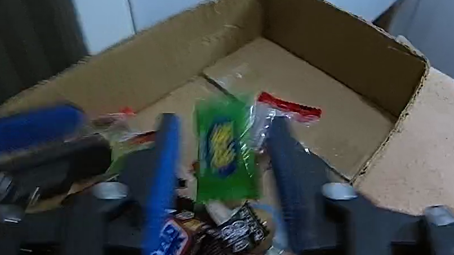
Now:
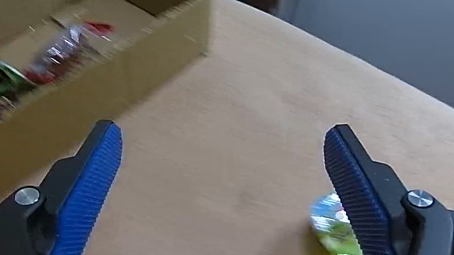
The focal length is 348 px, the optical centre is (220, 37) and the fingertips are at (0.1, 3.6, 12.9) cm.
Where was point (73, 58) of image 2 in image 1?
[264, 151]
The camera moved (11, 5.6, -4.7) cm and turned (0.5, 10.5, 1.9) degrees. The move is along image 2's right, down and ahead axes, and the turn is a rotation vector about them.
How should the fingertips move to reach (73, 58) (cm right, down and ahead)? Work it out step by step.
In image 1: (264, 151)
Lens distortion: too large to triangulate
Depth ≈ 25.0 cm
Right of the camera ≈ -11.3 cm
Down from the camera ≈ 1.6 cm
From the fingertips = (right, down, depth) − fingertips = (-11.3, 1.6, 25.0) − (0.1, 3.6, 12.9) = (-11.4, -2.0, 12.1) cm
Is that point where the fingertips would close? no
